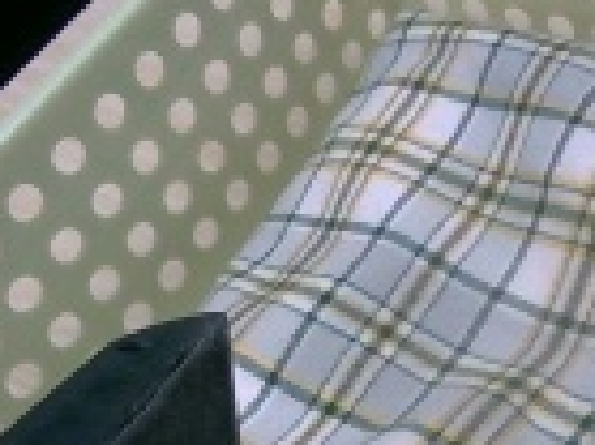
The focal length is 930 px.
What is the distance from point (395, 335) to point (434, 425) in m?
0.027

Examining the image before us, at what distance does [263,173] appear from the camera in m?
0.278

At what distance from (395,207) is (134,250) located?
0.243 ft

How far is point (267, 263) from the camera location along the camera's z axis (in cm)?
23.2

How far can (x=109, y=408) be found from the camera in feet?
0.266

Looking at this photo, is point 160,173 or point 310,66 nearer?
point 160,173

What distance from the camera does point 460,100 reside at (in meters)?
0.229

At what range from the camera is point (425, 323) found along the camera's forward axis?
0.197 m

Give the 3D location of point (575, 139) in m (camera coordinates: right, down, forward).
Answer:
(0.061, -0.019, 0.201)

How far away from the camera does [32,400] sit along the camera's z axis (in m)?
0.239

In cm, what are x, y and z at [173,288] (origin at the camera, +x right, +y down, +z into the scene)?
(-3.2, 1.8, 26.2)

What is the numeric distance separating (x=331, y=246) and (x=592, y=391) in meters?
0.071

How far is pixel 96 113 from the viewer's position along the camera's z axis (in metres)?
0.236

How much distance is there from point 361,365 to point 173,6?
10.6cm

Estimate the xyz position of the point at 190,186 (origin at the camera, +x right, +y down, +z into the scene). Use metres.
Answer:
(-0.027, -0.009, 0.261)

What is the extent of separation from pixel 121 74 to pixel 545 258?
11.1cm

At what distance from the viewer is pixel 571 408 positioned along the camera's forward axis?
0.570 feet

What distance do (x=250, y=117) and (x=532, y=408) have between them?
12.8cm

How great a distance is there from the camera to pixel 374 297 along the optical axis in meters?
0.201
